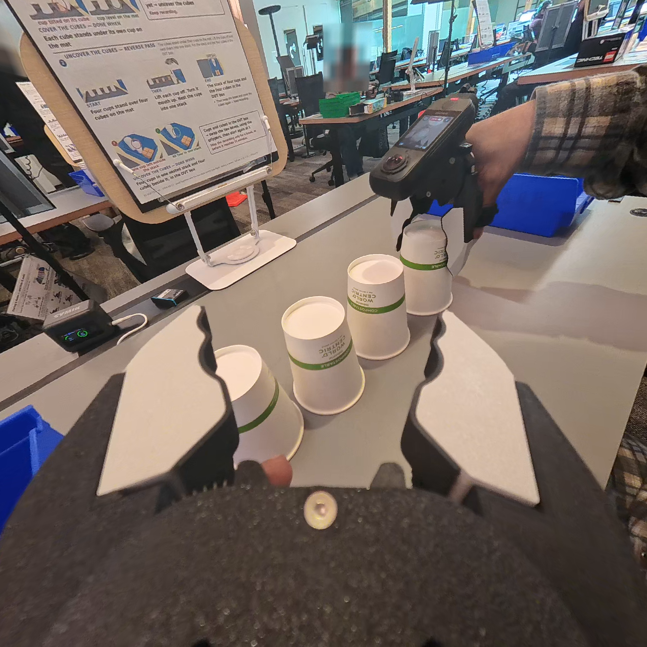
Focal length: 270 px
1. Find the depth of the surface at (x=316, y=257).
57.1 cm or so.
2. So which is further, the surface at (x=334, y=163) or the surface at (x=401, y=67)?
The surface at (x=401, y=67), I'd say.
3. What's the as-the-crow-flies distance from the surface at (x=316, y=257) to the surface at (x=590, y=369)?
They're about 45.3 cm apart.
4. Can you tell how far the surface at (x=152, y=6) is from the camera?
The depth is 37.3 cm.
